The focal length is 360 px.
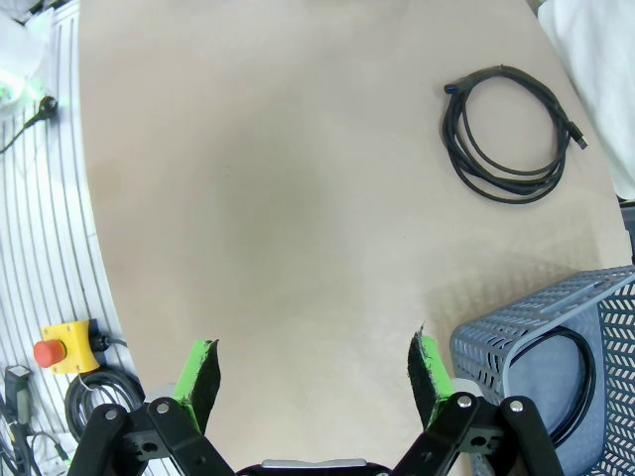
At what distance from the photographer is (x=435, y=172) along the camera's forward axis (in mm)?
335

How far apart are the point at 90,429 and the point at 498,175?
0.385 metres

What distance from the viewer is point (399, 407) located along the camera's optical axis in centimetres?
32.1

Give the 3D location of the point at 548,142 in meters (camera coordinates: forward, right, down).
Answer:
(0.341, 0.266, -0.120)

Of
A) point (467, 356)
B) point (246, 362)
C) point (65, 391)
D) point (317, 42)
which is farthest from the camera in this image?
point (65, 391)

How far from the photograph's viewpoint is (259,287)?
325 millimetres

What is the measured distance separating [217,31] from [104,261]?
279 millimetres

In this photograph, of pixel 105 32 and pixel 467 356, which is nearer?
pixel 467 356

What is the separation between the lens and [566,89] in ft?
1.136

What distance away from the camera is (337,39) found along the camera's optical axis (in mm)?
343

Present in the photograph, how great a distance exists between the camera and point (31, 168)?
46.7 centimetres

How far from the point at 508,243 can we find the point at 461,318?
0.303 feet

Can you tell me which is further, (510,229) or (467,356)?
(510,229)

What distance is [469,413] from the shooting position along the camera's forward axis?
0.083 meters

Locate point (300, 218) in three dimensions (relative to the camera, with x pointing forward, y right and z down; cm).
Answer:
(33.0, -1.6, -2.5)

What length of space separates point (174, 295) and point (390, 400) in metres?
0.233

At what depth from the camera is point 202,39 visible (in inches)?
13.39
